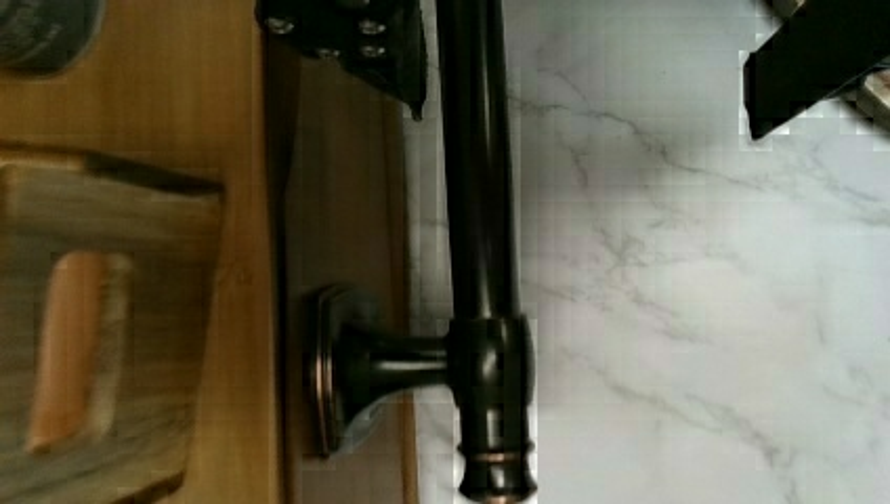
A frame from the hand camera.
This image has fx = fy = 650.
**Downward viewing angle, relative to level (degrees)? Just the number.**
77

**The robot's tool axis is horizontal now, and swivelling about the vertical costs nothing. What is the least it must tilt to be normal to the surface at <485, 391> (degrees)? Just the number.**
83

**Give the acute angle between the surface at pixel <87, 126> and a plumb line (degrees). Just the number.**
89

